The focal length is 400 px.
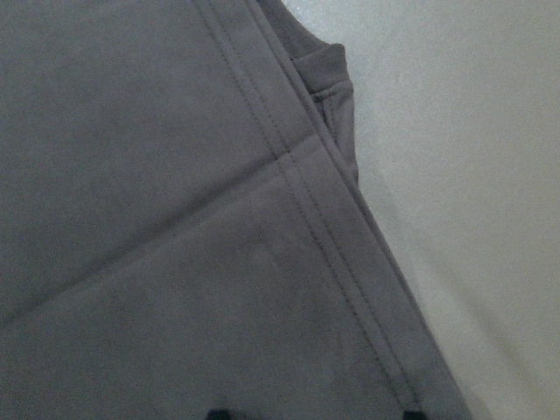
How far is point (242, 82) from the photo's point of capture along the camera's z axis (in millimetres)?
184

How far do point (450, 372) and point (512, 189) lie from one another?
78mm

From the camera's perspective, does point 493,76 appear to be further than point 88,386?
Yes

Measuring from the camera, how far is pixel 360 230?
166 mm

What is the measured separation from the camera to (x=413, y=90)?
0.181m

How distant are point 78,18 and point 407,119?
16.5 centimetres

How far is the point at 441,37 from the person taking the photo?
18.6cm

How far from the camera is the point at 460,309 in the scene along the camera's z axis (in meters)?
0.158

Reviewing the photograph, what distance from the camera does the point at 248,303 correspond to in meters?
0.162

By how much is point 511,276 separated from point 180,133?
15.0cm

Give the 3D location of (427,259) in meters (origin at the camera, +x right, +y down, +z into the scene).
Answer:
(0.059, 0.020, 0.163)

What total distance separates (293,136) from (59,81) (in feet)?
0.374

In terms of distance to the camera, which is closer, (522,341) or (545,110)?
(522,341)

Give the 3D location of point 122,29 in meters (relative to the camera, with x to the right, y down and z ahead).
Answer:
(-0.076, -0.086, 0.195)

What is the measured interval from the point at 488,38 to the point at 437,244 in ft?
0.325

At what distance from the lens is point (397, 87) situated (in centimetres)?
18.1

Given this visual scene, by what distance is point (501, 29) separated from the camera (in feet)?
0.606

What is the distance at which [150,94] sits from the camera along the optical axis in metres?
0.186

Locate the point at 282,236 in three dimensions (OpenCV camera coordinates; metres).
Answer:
(0.000, 0.012, 0.167)

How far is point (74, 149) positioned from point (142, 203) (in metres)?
0.042
